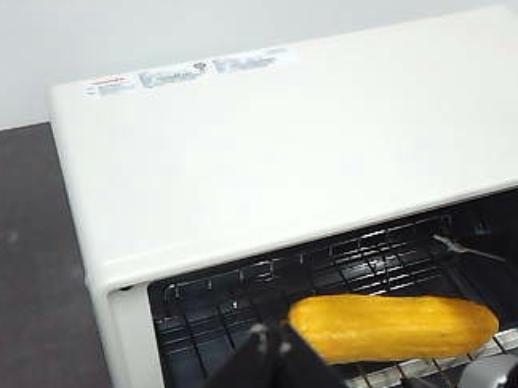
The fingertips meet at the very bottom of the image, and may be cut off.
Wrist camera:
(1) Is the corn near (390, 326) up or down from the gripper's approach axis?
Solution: down
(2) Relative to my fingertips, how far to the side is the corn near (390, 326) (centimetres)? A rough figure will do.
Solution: 7 right
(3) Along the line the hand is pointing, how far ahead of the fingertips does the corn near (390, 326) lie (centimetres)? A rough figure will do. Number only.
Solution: 27
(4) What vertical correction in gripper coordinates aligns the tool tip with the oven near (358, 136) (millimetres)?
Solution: 44 down
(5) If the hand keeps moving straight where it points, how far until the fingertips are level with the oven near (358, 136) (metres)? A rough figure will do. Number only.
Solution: 0.32
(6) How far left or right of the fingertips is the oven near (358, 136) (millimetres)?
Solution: 50 right
